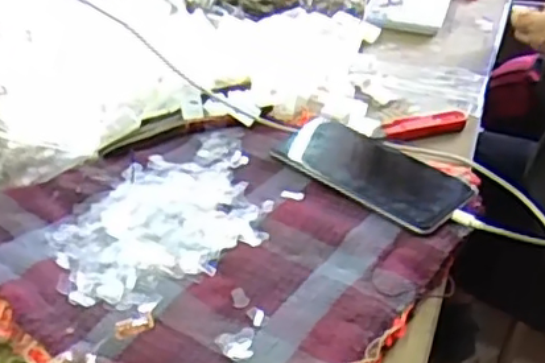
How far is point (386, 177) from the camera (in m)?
0.599
